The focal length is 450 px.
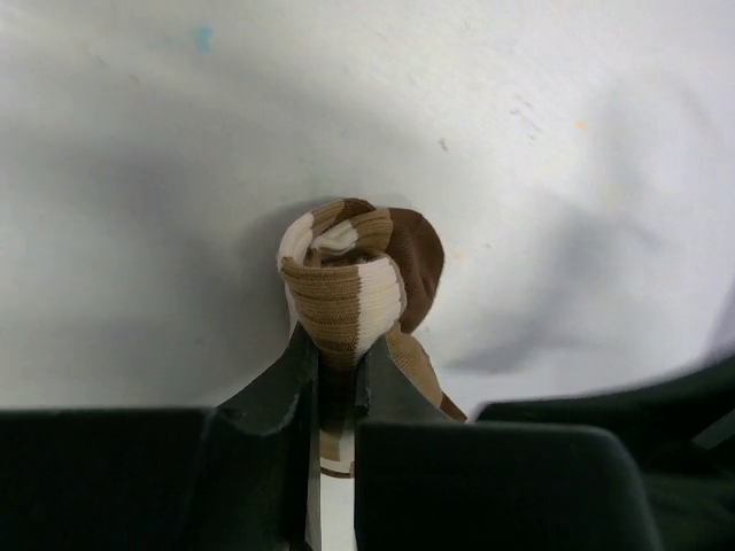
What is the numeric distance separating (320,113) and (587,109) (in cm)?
17.4

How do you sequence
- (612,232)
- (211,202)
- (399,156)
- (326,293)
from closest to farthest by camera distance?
1. (326,293)
2. (211,202)
3. (399,156)
4. (612,232)

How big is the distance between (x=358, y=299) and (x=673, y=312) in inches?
18.70

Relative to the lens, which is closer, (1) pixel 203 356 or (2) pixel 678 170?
(1) pixel 203 356

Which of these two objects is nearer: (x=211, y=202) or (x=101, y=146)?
(x=101, y=146)

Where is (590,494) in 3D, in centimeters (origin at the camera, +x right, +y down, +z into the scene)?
(1.5, 1.5, 3.0)

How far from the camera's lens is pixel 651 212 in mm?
348

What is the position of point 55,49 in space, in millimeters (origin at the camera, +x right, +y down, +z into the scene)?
(-73, -54, 105)

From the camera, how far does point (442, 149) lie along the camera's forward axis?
0.628 ft

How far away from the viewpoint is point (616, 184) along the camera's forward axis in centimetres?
29.7

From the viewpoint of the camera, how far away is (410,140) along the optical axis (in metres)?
0.179

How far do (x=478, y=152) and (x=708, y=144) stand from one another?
296 mm

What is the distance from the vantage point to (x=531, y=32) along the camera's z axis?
0.664 feet

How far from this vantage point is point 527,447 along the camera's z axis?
32mm

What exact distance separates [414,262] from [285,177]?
56 millimetres

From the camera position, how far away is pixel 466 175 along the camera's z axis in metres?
0.206

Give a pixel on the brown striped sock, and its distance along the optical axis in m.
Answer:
[343,276], 0.115 m

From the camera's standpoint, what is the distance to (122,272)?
130mm
